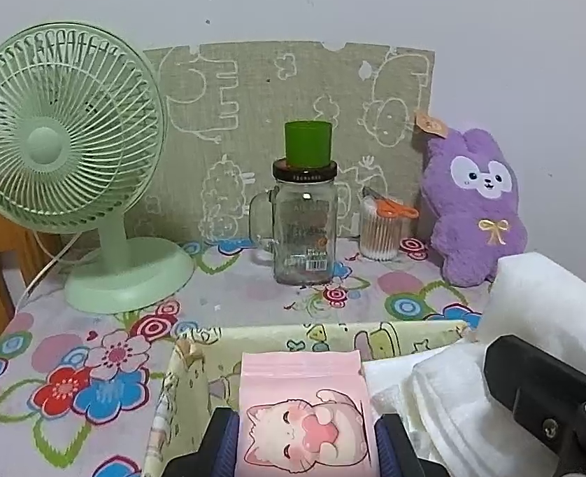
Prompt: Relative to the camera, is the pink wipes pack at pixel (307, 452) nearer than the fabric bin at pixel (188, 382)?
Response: yes

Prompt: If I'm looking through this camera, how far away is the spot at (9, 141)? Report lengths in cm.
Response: 33.1

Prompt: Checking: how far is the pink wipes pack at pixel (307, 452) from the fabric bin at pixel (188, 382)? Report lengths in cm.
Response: 16.0

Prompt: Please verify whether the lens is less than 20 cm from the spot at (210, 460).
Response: yes

